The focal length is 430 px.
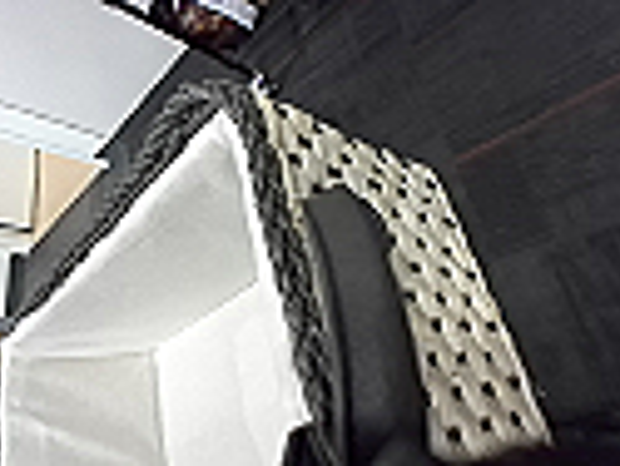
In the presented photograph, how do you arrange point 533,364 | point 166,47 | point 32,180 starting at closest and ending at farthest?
1. point 533,364
2. point 166,47
3. point 32,180

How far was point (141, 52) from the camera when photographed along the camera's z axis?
1.70 meters

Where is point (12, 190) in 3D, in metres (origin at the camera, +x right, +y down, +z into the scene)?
(-2.284, -0.326, 3.127)

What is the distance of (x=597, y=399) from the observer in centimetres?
76.1

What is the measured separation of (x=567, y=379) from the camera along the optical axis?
2.590 ft

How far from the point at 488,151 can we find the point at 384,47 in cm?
43.2

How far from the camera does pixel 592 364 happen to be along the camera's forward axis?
772 mm

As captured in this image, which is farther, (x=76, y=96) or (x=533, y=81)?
(x=76, y=96)

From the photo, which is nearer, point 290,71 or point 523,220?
point 523,220

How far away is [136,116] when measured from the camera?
2.00 meters

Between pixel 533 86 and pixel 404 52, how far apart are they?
0.34 m

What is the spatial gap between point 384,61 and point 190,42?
537mm

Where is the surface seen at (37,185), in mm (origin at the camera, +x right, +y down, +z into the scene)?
(-2169, -377, 3260)

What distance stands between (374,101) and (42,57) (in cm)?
133.1

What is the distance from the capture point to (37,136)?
6.452ft

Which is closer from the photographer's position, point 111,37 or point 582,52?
point 582,52

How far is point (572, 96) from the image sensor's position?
864mm

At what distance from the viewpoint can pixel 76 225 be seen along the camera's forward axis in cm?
248.3

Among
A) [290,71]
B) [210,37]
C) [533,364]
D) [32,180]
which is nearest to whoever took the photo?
[533,364]

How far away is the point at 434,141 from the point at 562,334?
48.4 centimetres

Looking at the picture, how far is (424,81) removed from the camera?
1079 millimetres

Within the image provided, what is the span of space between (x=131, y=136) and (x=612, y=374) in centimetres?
208.1

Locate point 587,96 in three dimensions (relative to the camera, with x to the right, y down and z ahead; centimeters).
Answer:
(51.0, -25.2, 84.7)
